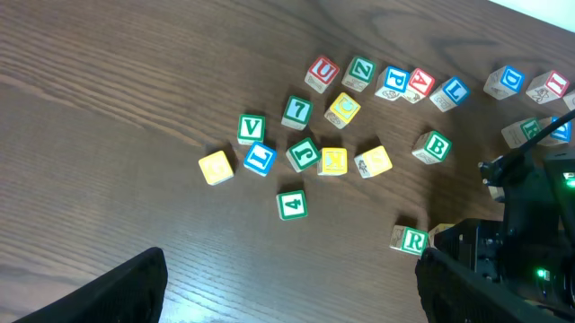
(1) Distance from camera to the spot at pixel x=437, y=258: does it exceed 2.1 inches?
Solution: Yes
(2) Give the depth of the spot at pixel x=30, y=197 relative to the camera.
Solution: 13.0 inches
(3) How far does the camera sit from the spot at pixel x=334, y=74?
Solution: 14.3 inches
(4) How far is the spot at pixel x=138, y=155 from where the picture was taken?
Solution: 13.8 inches
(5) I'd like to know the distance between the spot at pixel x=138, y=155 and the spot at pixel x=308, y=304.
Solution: 10.8 inches
